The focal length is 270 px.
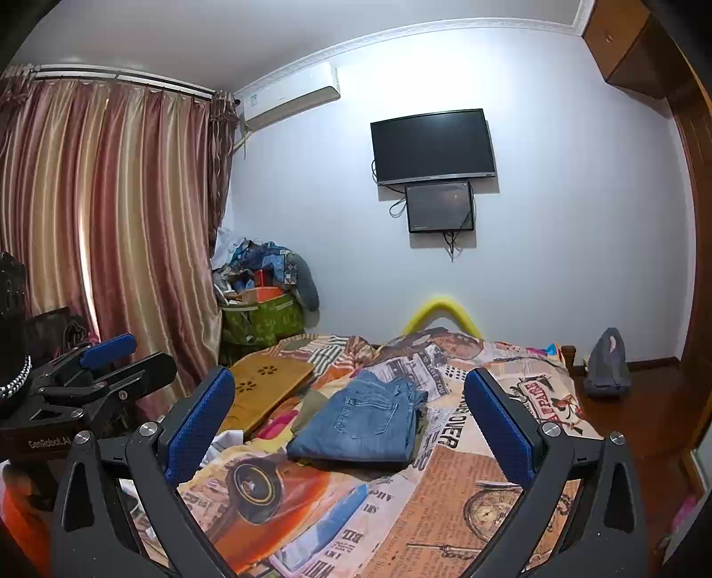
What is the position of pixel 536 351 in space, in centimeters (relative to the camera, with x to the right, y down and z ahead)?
(71.6, 22.0, 85.8)

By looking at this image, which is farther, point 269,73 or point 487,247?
point 269,73

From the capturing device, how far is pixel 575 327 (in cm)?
130.1

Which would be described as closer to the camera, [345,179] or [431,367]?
[431,367]

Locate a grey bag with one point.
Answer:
[607, 364]

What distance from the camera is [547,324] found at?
138.9cm

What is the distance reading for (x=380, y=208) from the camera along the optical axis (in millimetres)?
1698

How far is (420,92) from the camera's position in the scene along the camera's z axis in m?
1.38

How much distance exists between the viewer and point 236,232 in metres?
2.23

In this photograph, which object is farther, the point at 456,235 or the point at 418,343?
the point at 456,235

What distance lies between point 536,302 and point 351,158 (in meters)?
1.51

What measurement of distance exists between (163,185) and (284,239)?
3.363ft

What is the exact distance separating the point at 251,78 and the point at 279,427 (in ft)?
8.43

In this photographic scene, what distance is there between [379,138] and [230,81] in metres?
1.52

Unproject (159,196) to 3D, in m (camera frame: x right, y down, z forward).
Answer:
(-1.279, -0.663, 1.452)

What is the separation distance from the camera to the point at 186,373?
155.9 cm

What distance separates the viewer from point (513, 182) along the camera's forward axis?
1.30 meters

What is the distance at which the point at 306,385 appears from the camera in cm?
103.7
